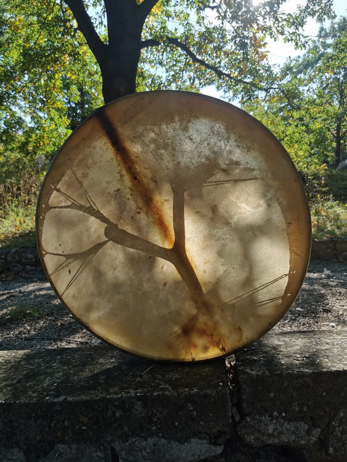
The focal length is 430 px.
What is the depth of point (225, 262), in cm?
188.3
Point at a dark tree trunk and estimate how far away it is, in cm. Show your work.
Position in the image: (120, 68)
Edge pixels: (108, 102), (131, 33)
Span in the image = √((131 − 108)² + (102 − 33)²) = 73 px
Real span ≈ 70.4 cm
Depth = focal length × real span / span in the image = 430 × 70.4 / 73 = 414.7 cm
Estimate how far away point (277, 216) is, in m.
1.856
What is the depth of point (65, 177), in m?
1.879
